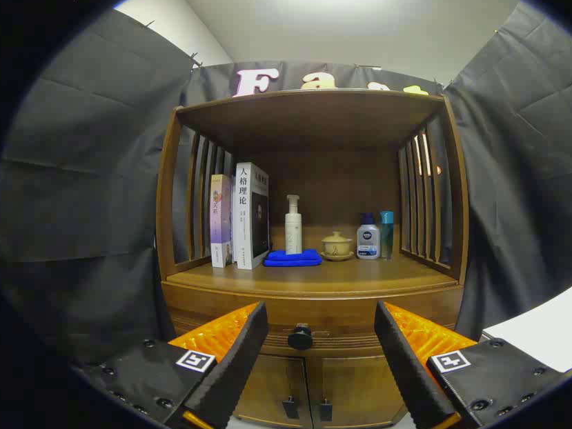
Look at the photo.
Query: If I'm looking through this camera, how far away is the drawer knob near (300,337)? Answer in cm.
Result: The drawer knob near (300,337) sits about 27.2 cm away.
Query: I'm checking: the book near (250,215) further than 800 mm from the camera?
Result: nope
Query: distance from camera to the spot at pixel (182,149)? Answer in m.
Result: I'd say 1.002 m.
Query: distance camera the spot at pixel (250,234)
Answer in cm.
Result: Around 49.8 cm.
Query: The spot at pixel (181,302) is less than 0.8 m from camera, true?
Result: yep
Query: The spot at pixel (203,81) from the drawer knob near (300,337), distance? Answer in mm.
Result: Somewhere around 1523 mm.
